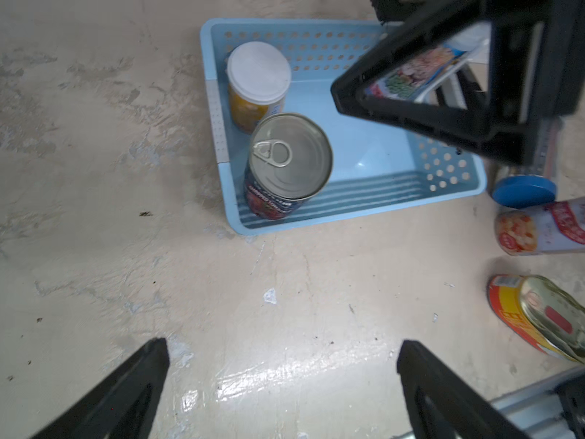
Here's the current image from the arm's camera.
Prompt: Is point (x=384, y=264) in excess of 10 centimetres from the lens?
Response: Yep

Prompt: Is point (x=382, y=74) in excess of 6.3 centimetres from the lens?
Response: Yep

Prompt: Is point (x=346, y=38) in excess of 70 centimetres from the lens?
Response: Nope

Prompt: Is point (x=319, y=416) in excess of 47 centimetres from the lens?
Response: Nope

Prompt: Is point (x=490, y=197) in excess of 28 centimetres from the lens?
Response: Yep

